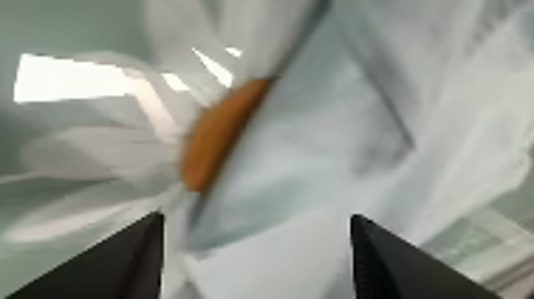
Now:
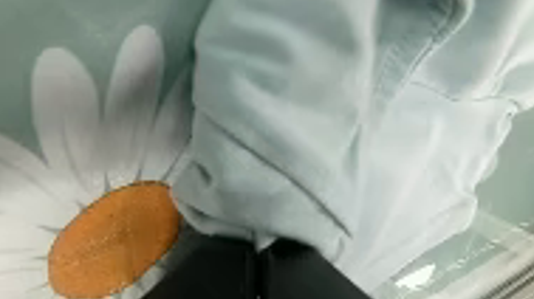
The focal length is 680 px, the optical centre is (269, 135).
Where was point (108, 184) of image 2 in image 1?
[257, 67]
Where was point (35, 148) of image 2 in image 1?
[217, 13]
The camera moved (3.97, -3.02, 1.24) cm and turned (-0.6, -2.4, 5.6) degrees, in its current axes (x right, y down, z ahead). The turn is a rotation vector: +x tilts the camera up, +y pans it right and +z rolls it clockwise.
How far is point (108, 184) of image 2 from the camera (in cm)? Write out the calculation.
Match in image 1: (257, 67)
Lens distortion: small
With the camera's turn undone = (257, 67) rotated by (0.6, 2.4, -5.6) degrees = (279, 60)
Shift in x = 279 − 108 = 171 px
Pixels from centre = 279 − 269 = 10 px
Depth = (focal length × move right − pixels from centre × move ahead) ÷ shift = (680 × 3.97 − 10 × 1.24) ÷ 171 = (2699.6 − 12.4) ÷ 171 = 2687.2 ÷ 171 = 15.7 cm
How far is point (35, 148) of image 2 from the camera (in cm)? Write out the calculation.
Match in image 1: (217, 13)
Lens distortion: small
With the camera's turn undone = (217, 13) rotated by (0.6, 2.4, -5.6) degrees = (233, 10)
Shift in x = 233 − 35 = 198 px
Pixels from centre = 233 − 269 = -36 px
Depth = (focal length × move right − pixels from centre × move ahead) ÷ shift = (680 × 3.97 − (-36) × 1.24) ÷ 198 = (2699.6 − (-44.64)) ÷ 198 = 2744.24 ÷ 198 = 13.9 cm
